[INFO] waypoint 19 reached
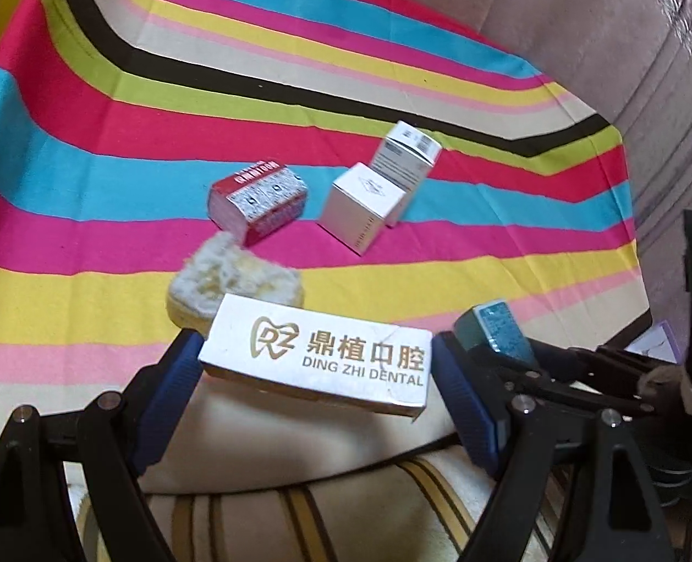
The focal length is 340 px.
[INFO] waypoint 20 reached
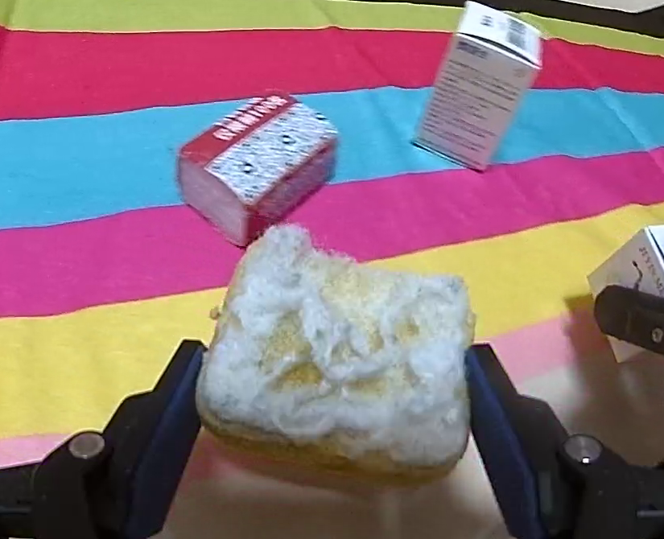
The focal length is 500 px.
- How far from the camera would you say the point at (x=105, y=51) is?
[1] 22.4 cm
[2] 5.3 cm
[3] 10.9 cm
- 1
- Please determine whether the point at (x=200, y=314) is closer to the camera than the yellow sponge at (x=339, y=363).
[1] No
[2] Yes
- 1
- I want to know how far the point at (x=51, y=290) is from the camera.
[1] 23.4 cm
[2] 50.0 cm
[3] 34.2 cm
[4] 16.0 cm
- 4
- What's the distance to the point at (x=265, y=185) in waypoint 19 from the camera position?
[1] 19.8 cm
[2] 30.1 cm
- 1
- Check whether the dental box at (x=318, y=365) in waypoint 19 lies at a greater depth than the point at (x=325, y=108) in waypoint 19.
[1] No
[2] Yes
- 1
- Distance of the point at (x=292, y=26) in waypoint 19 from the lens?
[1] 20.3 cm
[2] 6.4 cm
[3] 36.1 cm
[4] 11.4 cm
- 3
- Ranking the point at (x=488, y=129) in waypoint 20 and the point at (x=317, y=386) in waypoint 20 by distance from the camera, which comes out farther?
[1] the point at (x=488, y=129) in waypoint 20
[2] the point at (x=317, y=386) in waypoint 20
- 1
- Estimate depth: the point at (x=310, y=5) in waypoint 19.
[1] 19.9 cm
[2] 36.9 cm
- 2
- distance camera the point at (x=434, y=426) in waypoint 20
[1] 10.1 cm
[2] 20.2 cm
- 1
